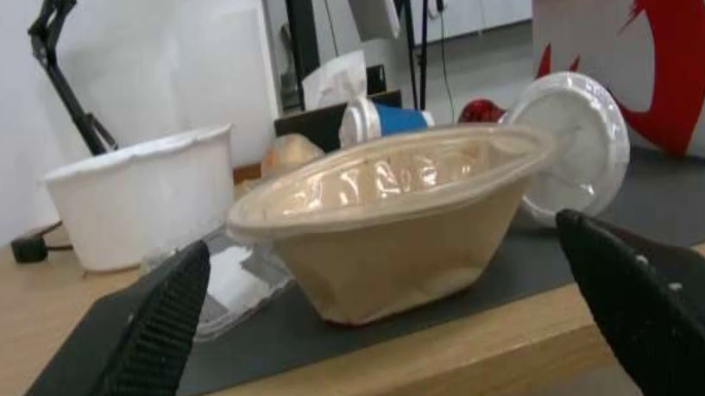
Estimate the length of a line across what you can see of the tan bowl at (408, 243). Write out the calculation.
Physical size ≈ 11.5 cm
Opposite edges: (374, 140), (428, 302)
Size in the image = sqrt((428 - 374)^2 + (302 - 140)^2) = 171 px
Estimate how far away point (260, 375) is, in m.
0.230
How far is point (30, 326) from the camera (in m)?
0.363
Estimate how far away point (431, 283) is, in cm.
24.5
